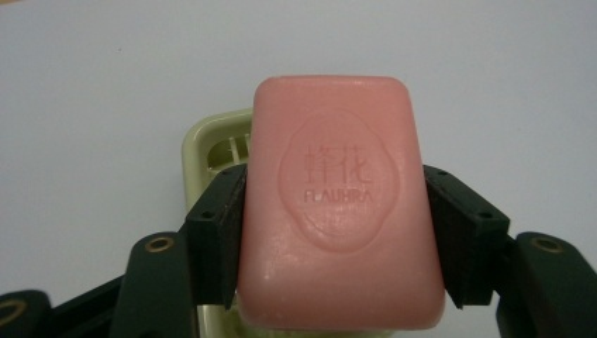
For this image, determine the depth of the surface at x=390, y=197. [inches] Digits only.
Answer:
3.1
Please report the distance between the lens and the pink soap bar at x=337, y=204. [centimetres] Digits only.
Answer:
7.9
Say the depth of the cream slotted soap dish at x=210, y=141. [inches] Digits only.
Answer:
6.3
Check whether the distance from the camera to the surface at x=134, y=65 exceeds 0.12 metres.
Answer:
yes
